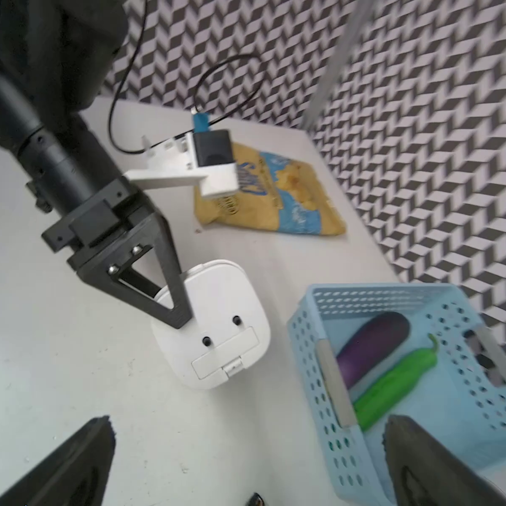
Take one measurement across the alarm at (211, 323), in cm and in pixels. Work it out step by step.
Actual span ≈ 7.9 cm
Endpoints: (161, 350), (258, 298)
Span in pixels = √((258 − 161)² + (350 − 298)²) = 110 px
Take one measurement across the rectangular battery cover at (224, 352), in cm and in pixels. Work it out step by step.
Actual span ≈ 4.9 cm
Endpoints: (195, 370), (255, 334)
Span in pixels = √((255 − 195)² + (370 − 334)²) = 70 px
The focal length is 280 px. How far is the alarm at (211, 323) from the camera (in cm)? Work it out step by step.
Distance = focal length × actual span / span in pixels = 280 × 7.9 / 110 = 20.1 cm
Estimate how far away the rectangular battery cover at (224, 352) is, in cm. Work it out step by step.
Distance = focal length × actual span / span in pixels = 280 × 4.9 / 70 = 19.6 cm
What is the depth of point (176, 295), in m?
0.19
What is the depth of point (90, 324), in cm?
31.4
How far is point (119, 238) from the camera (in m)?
0.18
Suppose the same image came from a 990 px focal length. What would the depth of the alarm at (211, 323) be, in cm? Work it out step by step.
Distance = focal length × actual span / span in pixels = 990 × 7.9 / 110 = 71.1 cm
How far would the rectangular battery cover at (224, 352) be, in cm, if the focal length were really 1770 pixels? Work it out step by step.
Distance = focal length × actual span / span in pixels = 1770 × 4.9 / 70 = 123.9 cm
